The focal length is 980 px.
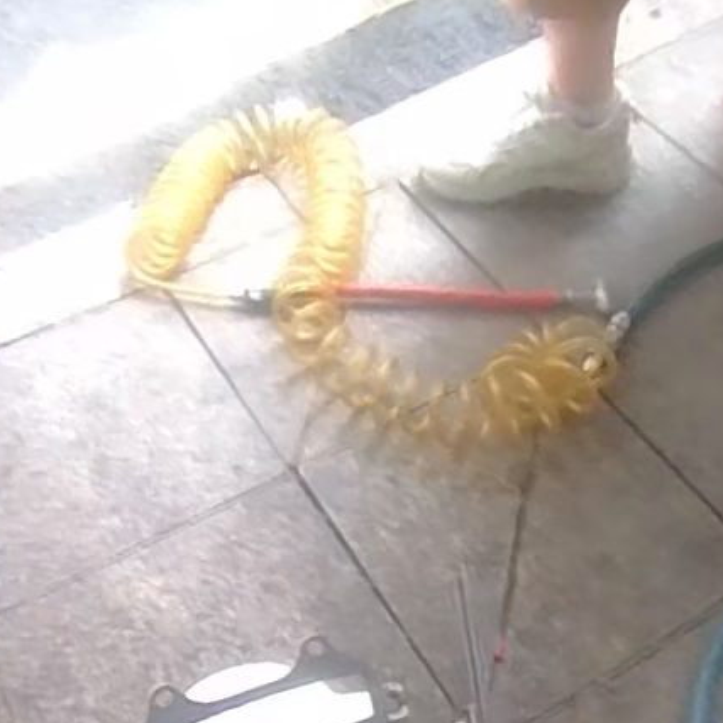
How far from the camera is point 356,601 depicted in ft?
2.609

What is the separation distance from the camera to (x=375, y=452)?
2.919 feet

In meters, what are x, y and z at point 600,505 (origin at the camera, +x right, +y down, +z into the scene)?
(0.207, 0.125, 0.854)

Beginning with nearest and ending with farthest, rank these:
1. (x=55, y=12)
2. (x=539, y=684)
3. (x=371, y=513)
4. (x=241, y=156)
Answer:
(x=539, y=684) < (x=371, y=513) < (x=241, y=156) < (x=55, y=12)

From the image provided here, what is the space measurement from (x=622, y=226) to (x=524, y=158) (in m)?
0.126

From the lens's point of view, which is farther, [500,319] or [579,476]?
[500,319]

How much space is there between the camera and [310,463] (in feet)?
2.909

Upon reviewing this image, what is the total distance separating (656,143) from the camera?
108.9 centimetres

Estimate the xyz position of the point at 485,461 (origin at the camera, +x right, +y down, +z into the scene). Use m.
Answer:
(0.110, 0.089, 0.873)

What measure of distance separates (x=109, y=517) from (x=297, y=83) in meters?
0.616

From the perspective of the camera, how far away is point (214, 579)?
0.808 m

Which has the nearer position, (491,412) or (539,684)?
(539,684)

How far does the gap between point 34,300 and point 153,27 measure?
0.478 metres

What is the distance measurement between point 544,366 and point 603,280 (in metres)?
0.192

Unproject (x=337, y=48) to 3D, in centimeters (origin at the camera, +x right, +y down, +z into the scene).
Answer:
(-3.1, -40.0, 126.2)

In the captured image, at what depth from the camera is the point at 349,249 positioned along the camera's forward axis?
1029mm

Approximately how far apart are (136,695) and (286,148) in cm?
64.2

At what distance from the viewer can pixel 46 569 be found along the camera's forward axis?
82.4 centimetres

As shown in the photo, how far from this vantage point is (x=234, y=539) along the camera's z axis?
2.739 feet

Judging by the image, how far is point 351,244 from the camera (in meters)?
1.028

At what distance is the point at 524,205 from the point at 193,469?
0.483m

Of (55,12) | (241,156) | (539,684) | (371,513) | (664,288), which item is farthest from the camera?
(55,12)

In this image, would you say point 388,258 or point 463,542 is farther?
point 388,258
